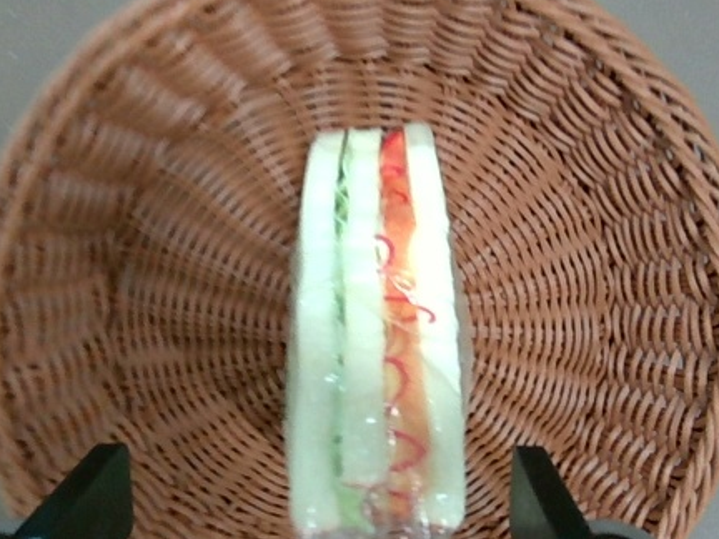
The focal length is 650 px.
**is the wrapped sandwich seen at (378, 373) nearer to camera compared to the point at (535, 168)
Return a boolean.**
True

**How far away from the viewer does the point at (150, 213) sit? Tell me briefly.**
Approximately 10.6 inches.

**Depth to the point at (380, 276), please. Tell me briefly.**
Maybe 7.8 inches.

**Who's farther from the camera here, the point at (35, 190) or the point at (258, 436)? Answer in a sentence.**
The point at (258, 436), it's more distant.

